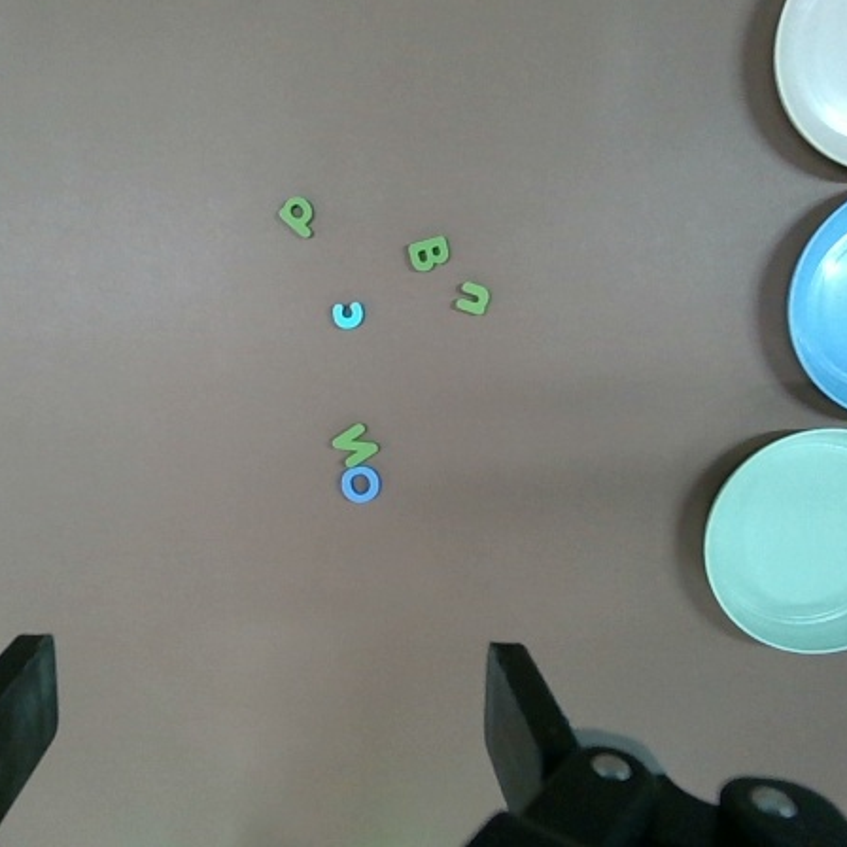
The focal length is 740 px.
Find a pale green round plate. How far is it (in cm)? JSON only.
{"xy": [813, 520], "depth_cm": 63.7}
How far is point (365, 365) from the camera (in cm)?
63.4
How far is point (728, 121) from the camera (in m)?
0.601
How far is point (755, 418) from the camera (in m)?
0.632
